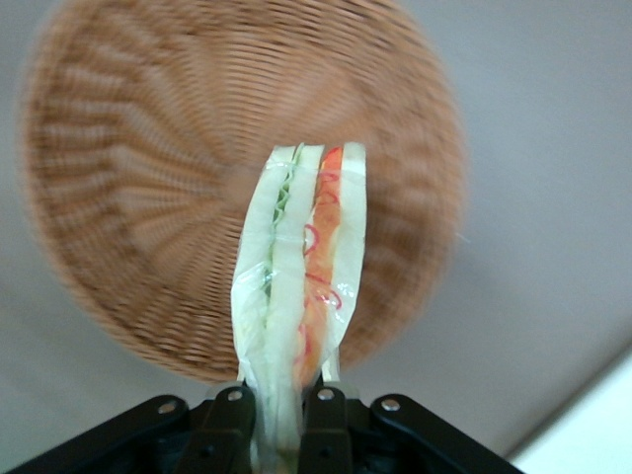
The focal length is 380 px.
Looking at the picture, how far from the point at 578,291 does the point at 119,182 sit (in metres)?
0.360

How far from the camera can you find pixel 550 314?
29.4 cm

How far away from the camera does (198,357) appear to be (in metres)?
0.289

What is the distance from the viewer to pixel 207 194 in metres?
0.292

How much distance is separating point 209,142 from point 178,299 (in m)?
0.129

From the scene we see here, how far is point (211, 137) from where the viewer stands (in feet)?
0.926

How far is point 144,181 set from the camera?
29.5cm

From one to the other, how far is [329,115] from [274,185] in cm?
13.2

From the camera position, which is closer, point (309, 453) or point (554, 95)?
point (309, 453)

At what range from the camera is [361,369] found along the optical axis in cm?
32.9

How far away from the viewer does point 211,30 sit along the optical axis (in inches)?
10.20

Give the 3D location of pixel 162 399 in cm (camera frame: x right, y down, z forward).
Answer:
(-4.7, 4.7, 11.4)

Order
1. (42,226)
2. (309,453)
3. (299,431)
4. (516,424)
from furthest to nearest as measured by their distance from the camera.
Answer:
(516,424) → (42,226) → (299,431) → (309,453)

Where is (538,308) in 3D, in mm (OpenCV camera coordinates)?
(170, 51, 294)

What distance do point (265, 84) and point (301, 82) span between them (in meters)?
0.026

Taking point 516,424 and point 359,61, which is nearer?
point 359,61

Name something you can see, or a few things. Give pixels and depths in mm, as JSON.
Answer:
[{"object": "sandwich", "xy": [301, 286], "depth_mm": 134}, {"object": "reddish-brown wicker basket", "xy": [148, 197], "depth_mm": 298}]

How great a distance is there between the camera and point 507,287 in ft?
0.961
